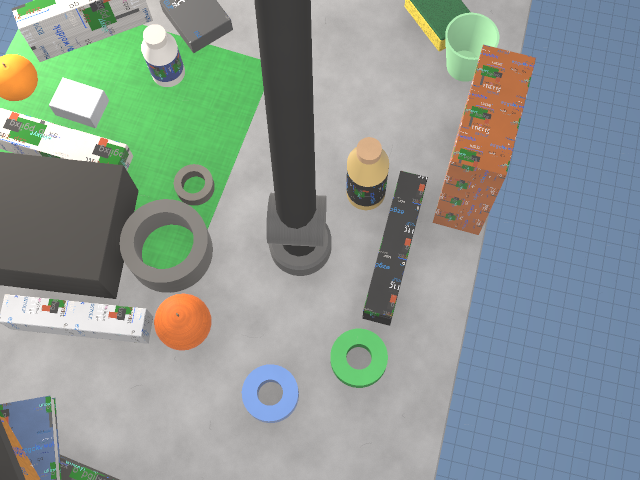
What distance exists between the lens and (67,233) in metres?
1.070

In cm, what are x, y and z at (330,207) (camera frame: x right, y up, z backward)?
(1.4, 4.3, -116.7)

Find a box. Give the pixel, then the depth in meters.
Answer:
(79, 102), 1.190 meters

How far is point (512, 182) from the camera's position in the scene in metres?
2.090

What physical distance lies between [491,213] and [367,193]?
1020mm

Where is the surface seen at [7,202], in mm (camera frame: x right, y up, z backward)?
(-388, 47, -1085)

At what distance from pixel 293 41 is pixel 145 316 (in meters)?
0.472

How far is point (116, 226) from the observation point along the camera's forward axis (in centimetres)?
109.7

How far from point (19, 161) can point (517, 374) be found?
1240 mm

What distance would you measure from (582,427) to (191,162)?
1.154 m

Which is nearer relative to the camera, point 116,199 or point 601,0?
point 116,199

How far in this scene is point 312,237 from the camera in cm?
102.6

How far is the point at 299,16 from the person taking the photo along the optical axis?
28.34 inches

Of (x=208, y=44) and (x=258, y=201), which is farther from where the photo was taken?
(x=208, y=44)

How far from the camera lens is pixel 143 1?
121.5 cm

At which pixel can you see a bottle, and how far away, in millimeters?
(162, 56), 1159 millimeters

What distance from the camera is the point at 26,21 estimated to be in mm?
1167

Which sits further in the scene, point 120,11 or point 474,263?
point 120,11

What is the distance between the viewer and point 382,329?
3.650 ft
